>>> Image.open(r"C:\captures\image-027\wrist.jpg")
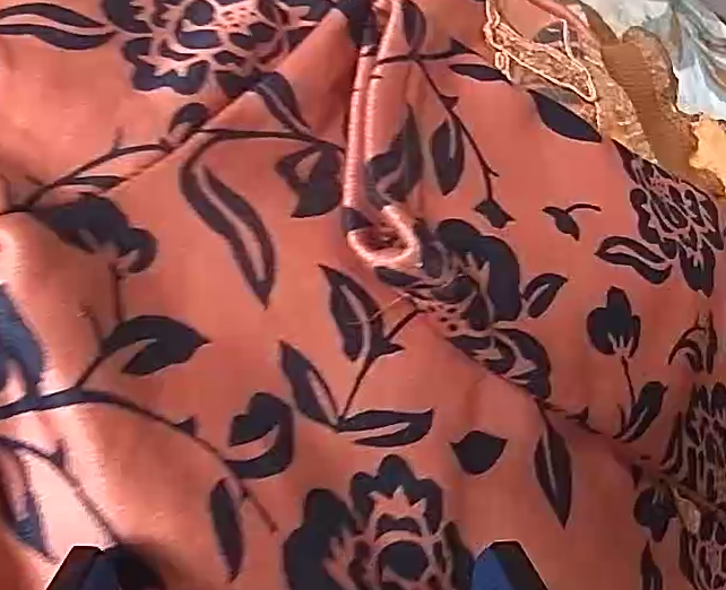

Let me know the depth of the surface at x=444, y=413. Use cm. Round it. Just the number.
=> 17
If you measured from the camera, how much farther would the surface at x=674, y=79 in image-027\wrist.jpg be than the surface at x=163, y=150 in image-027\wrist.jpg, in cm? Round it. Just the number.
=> 15
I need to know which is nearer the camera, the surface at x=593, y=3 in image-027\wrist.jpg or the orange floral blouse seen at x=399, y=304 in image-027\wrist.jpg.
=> orange floral blouse seen at x=399, y=304 in image-027\wrist.jpg
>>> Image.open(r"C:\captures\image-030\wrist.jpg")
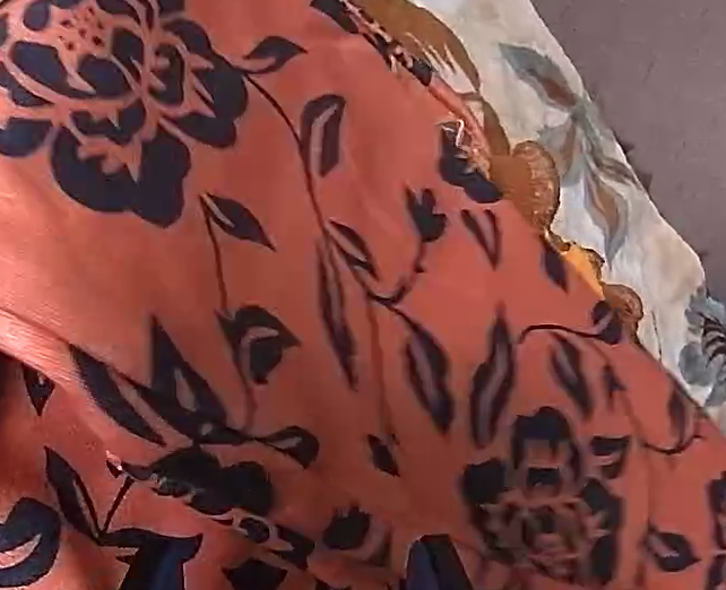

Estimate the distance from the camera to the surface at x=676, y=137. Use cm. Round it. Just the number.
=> 48
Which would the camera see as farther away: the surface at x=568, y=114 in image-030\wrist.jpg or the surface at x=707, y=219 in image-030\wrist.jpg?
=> surface at x=707, y=219 in image-030\wrist.jpg
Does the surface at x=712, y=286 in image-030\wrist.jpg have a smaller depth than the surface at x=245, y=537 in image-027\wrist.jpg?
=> No.
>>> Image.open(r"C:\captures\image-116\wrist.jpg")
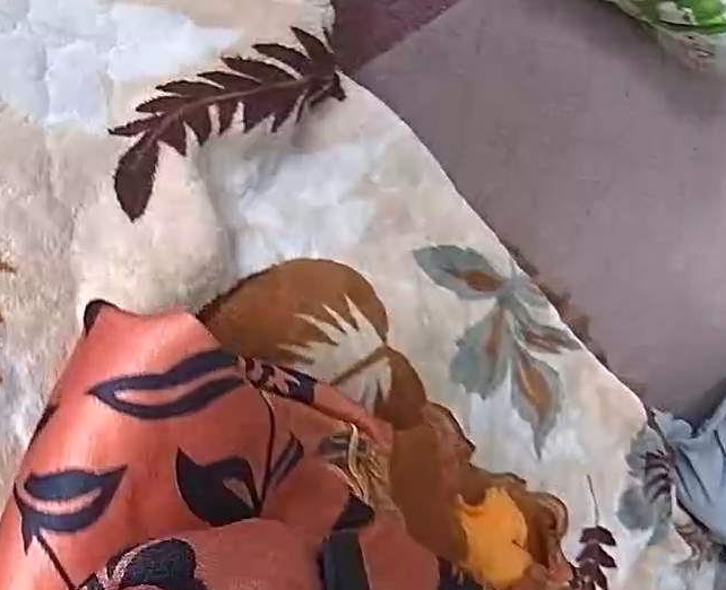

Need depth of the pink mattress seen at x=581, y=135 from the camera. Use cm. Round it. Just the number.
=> 40
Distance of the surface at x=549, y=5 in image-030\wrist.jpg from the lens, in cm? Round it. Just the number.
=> 42
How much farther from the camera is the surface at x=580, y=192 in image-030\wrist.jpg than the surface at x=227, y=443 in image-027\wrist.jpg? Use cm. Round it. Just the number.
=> 27
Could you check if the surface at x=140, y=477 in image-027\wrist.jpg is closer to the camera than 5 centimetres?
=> No.
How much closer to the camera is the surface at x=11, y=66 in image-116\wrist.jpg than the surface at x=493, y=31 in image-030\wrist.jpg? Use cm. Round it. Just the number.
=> 16
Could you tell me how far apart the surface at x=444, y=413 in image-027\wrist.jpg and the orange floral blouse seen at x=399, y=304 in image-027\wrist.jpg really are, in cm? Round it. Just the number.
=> 3
